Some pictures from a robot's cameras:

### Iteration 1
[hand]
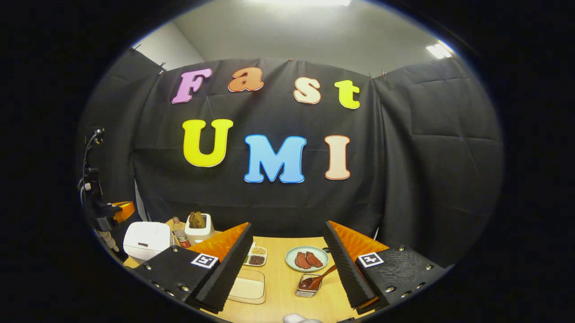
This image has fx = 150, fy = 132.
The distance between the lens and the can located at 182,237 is 42.3 cm.

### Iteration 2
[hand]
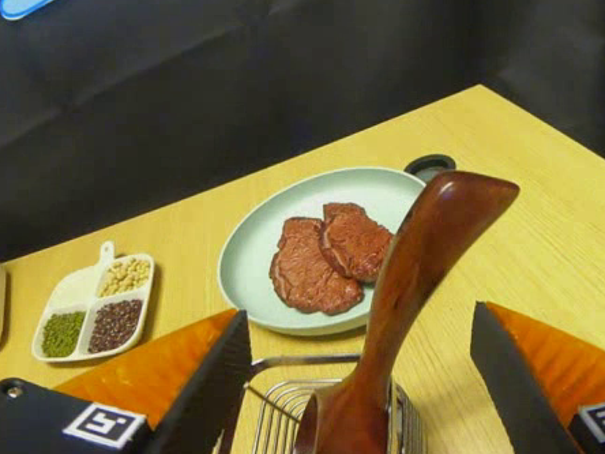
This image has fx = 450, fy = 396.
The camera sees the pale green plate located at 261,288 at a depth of 36.1 cm.
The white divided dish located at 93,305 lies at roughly 41.9 cm from the camera.

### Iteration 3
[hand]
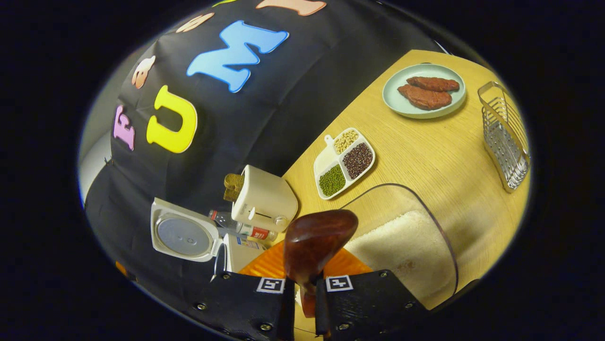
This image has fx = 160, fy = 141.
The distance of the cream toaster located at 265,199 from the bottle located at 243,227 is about 14.0 cm.
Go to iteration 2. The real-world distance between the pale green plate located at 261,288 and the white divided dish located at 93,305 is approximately 19.7 cm.
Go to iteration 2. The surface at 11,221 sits 65.0 cm from the camera.
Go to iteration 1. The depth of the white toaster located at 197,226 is 49.3 cm.
